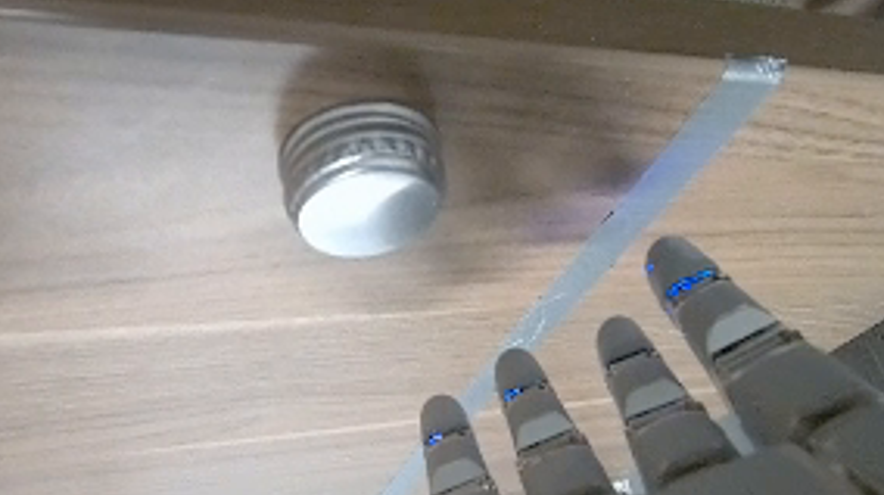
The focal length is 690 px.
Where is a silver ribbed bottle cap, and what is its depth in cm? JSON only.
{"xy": [359, 182], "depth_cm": 15.2}
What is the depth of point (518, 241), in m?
0.218
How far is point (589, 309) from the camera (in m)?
0.273
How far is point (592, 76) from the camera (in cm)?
16.1
